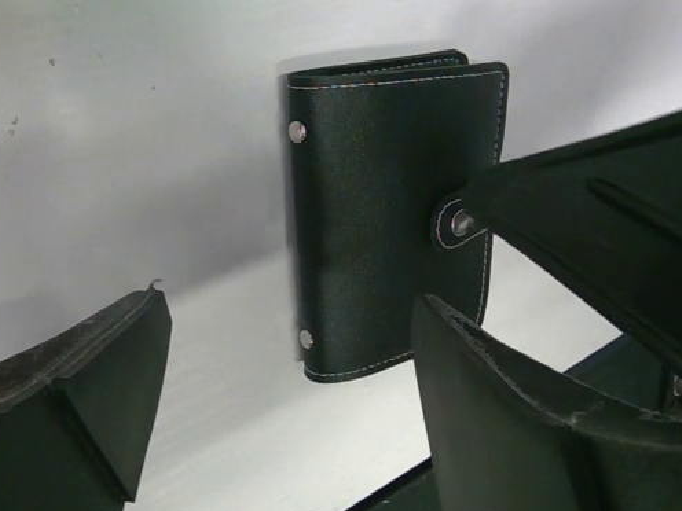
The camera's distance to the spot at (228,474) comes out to 0.219 meters.
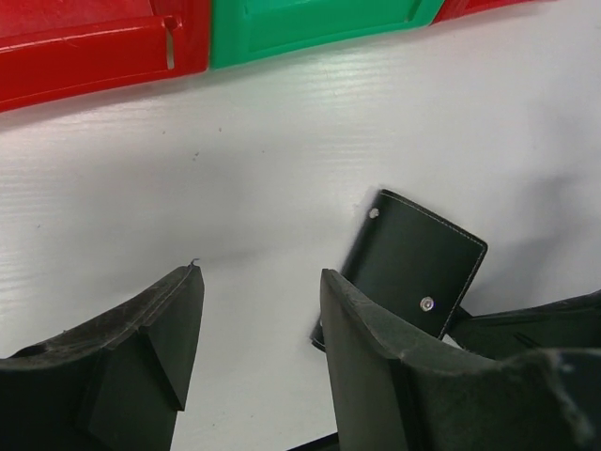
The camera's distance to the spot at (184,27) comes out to 0.147 meters.
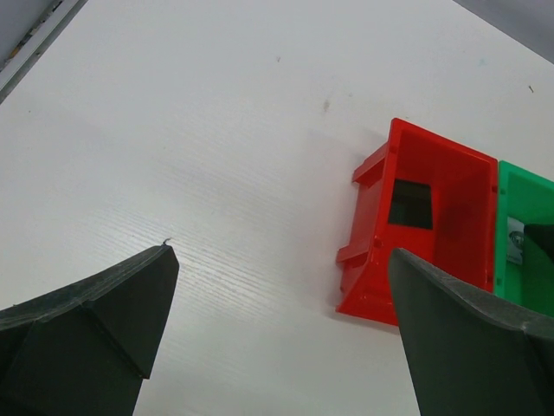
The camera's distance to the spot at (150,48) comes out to 0.384 meters.
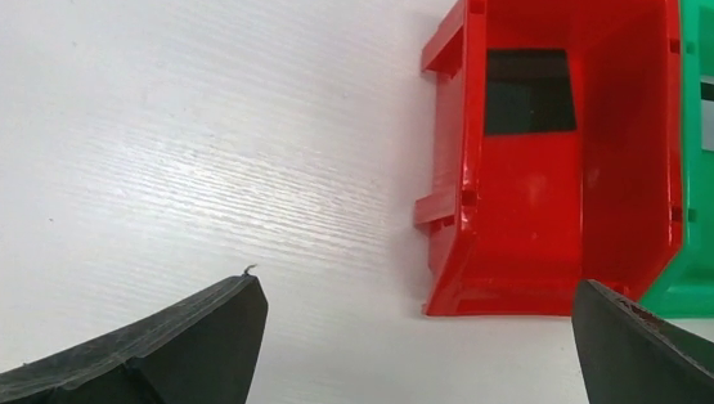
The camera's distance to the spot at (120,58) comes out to 0.302 meters.
